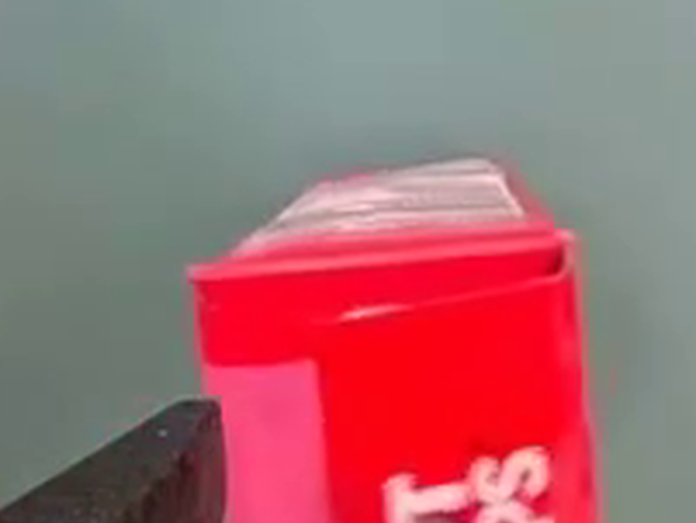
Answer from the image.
The distance between the camera and the surface at (164, 476) comes out to 87 mm.
Seen from the camera, the surface at (25, 174) lies at a depth of 236 mm.
Judging by eye, the surface at (690, 74) is 238 mm from the camera.
Judging by eye, the surface at (604, 192) is 241 mm from the camera.
The camera sees the surface at (136, 171) at a depth of 237 mm.
The surface at (690, 133) has a depth from the camera of 240 mm.
The actual distance between the surface at (604, 192) and the surface at (604, 164) is close to 6 mm.
A straight line from the surface at (690, 133) to the surface at (25, 174) would be 142 mm long.
